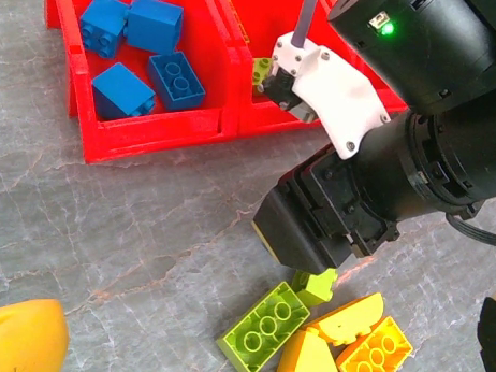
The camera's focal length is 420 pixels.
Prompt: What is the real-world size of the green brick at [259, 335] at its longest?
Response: 6.6 cm

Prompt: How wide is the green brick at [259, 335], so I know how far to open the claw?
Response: 3.2 cm

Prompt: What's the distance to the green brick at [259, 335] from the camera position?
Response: 29.0 cm

